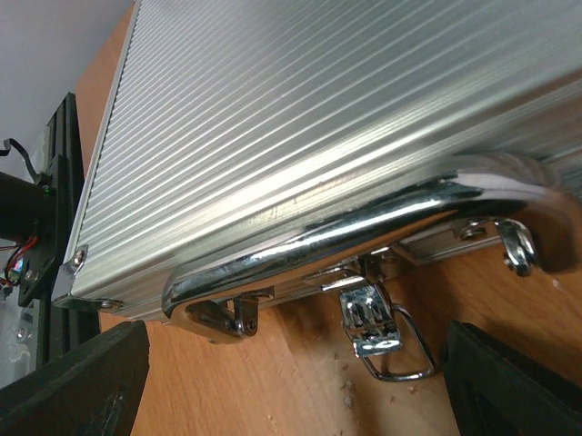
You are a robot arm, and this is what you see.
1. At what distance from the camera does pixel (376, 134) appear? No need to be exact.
~0.07 metres
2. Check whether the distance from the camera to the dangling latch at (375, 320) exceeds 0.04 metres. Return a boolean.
true
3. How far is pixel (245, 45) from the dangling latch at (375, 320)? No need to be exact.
~0.09 metres
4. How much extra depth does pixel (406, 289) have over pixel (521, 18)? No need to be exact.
~0.05 metres
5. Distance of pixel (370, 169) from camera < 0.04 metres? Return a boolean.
false
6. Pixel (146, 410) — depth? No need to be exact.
~0.17 metres
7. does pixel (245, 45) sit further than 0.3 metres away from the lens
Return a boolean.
false
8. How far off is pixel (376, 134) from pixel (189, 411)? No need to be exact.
~0.14 metres
